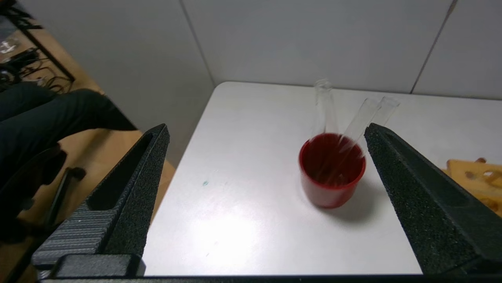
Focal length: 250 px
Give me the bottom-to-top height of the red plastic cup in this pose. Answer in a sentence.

As it sits, the red plastic cup is 9.1 centimeters tall.

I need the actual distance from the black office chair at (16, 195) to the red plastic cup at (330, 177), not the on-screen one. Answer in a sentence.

The black office chair at (16, 195) and the red plastic cup at (330, 177) sit about 100.4 centimeters from each other.

